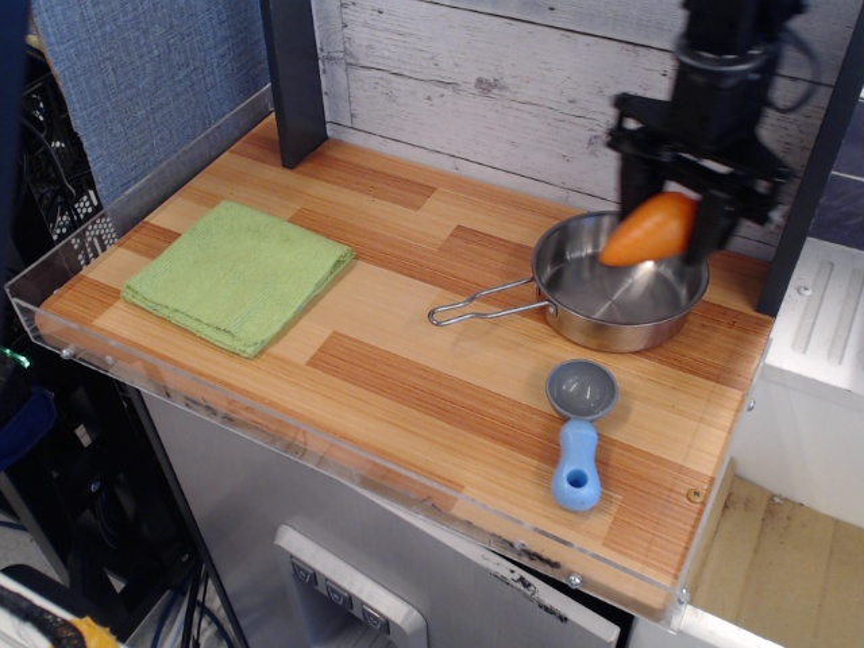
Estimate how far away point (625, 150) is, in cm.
43.0
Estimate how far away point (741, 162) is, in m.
0.387
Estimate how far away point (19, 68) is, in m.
0.129
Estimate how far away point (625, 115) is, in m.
0.435
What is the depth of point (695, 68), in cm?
36.6
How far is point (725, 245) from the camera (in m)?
0.438
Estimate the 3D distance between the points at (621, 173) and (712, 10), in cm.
10.3
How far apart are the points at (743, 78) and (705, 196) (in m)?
0.057
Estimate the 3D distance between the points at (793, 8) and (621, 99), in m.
0.093
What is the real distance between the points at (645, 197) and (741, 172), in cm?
6.0
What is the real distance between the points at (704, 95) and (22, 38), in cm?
32.1
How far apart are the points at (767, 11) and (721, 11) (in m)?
0.019
